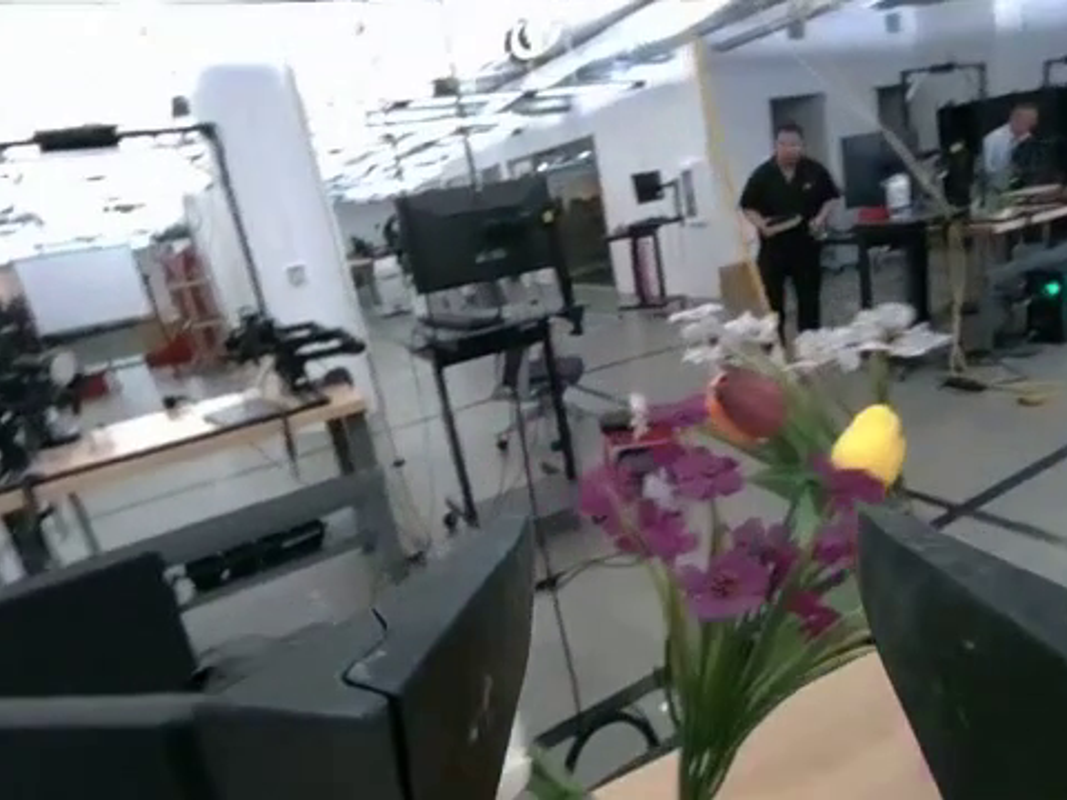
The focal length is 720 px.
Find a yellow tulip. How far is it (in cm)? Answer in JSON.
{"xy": [868, 452], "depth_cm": 39.2}
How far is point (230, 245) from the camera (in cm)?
299.7
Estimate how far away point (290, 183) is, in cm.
317.5
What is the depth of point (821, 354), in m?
0.418
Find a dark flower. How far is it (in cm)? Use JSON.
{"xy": [723, 590], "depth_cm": 30.8}
